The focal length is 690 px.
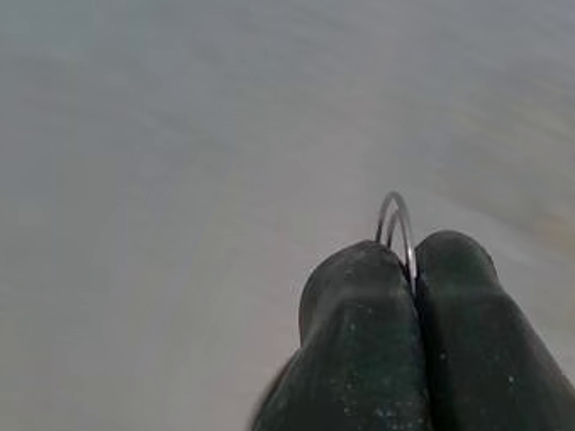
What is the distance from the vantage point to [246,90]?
9.82 inches

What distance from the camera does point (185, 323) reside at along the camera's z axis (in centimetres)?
29.7

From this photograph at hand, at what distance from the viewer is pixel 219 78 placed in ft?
0.824

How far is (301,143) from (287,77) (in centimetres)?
2.4

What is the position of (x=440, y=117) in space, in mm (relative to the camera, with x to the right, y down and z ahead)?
(52, -33, 229)

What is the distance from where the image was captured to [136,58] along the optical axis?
259 mm

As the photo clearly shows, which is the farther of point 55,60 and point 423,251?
point 55,60

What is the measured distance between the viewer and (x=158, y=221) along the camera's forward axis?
0.929ft

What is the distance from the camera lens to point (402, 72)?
0.228 m

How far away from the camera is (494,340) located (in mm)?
67

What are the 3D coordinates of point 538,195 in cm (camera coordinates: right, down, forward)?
(8.5, -0.7, 22.7)

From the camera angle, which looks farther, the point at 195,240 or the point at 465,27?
the point at 195,240

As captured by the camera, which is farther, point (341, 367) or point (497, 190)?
point (497, 190)

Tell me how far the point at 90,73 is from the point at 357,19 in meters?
0.106

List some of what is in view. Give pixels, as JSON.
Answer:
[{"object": "thin key ring", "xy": [394, 223]}]

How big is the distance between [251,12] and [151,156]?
0.071m

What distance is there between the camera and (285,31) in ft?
0.776

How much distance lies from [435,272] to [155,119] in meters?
0.201
